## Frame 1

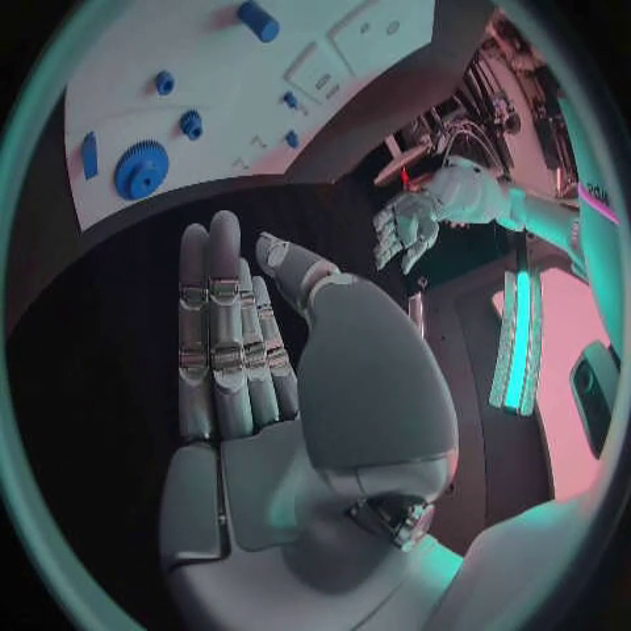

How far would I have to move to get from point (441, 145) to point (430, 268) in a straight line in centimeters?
160.9
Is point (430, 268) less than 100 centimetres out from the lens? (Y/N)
N
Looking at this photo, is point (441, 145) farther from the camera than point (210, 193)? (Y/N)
Y
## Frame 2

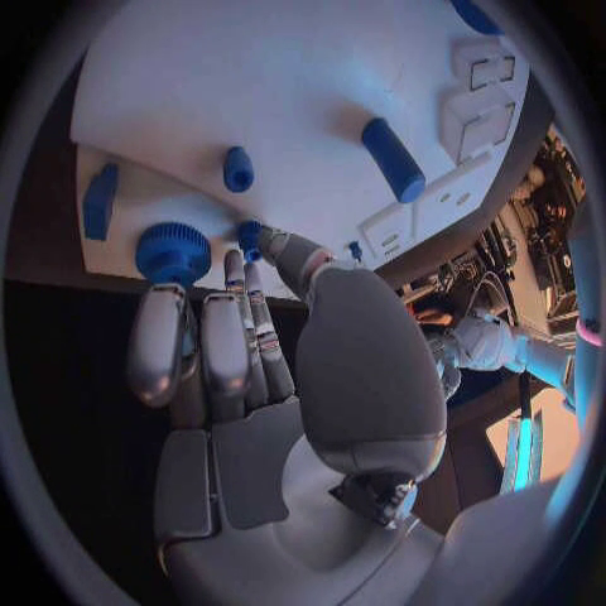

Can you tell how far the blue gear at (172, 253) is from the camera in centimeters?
9.4
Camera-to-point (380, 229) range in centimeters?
17.0
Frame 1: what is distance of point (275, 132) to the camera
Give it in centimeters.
22.1
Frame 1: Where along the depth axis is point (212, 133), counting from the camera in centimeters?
14.7
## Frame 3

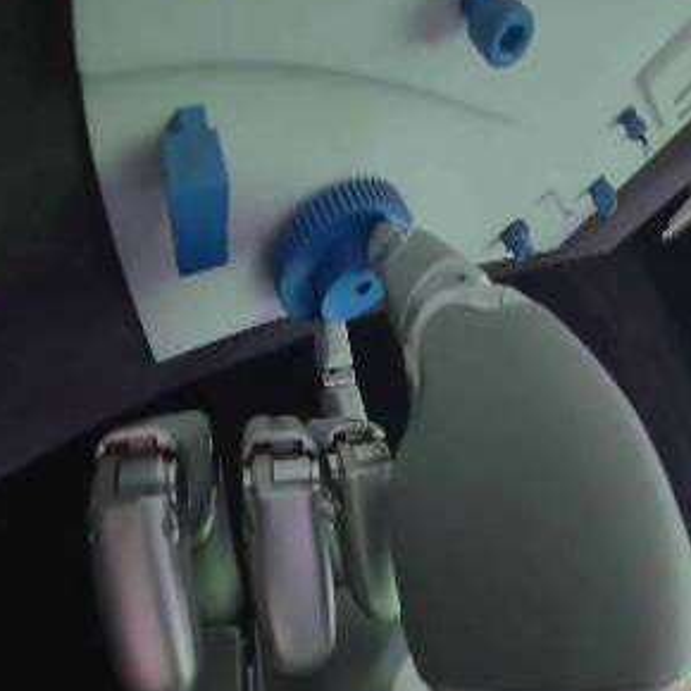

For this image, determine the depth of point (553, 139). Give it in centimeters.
13.5
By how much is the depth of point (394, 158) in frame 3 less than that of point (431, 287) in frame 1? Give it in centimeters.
211.8
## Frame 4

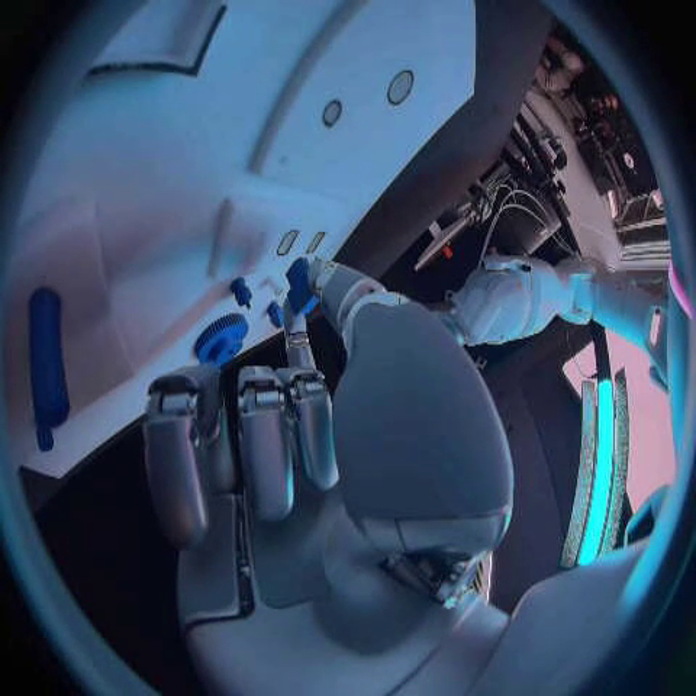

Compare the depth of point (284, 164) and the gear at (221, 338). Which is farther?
gear at (221, 338)
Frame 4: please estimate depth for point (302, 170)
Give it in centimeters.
9.6
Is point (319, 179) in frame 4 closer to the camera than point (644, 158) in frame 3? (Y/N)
Y
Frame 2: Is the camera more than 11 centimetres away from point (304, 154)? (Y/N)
N
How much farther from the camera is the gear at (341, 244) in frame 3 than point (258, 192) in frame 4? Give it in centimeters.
3.3
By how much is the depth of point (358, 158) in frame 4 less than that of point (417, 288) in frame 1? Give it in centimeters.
221.8
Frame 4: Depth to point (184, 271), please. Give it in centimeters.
9.3
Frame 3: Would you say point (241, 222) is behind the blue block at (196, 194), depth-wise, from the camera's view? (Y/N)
Y
